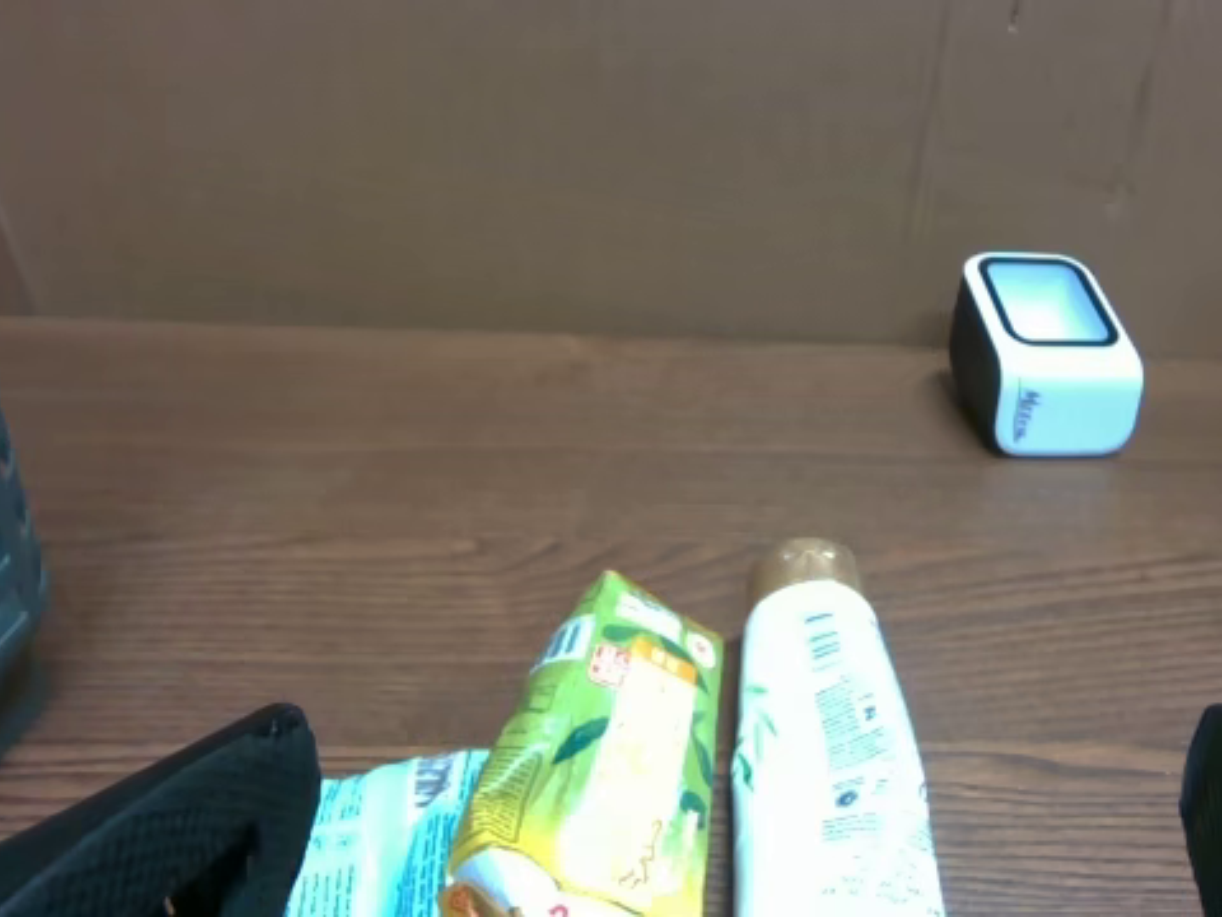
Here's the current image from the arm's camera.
Hooking the white tube and towing it rightward across the picture would take it which way, toward the centre or away from the centre?
Away from the centre
Looking at a transparency of this image from its reverse side, is the white tube to the left or right?
Left
